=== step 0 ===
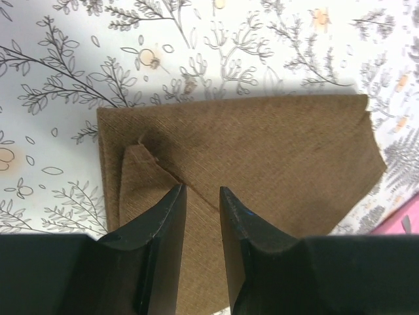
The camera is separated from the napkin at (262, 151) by 20.7 centimeters.
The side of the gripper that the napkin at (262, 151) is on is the right.
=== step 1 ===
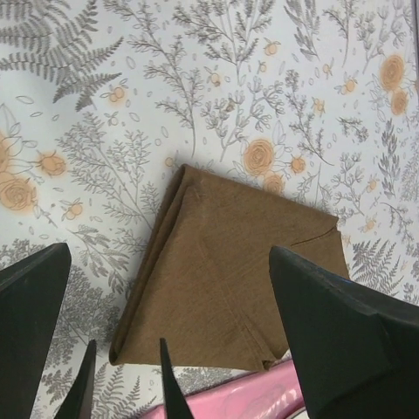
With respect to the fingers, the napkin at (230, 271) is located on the right.
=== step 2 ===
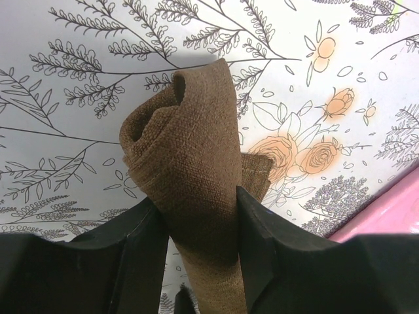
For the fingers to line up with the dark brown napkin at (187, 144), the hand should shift 0.5 centimeters left.
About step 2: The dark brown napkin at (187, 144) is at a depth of 9.9 centimeters.
